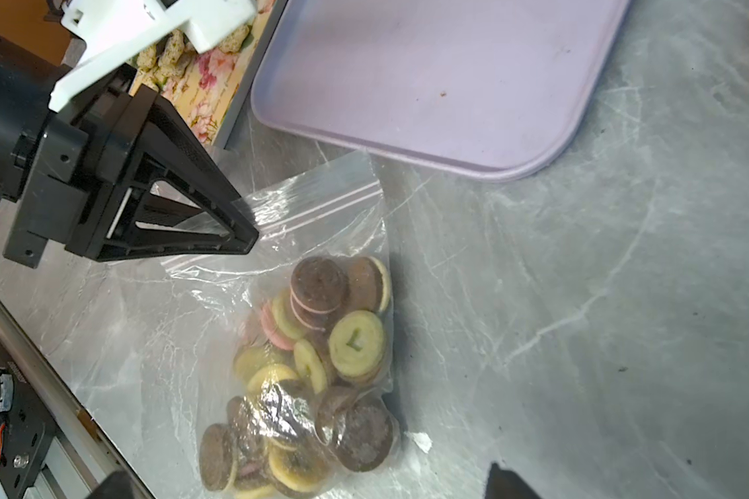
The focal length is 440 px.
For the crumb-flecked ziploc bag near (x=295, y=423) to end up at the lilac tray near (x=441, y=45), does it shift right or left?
right
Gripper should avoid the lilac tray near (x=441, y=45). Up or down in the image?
down
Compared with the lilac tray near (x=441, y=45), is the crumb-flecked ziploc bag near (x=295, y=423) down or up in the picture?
down
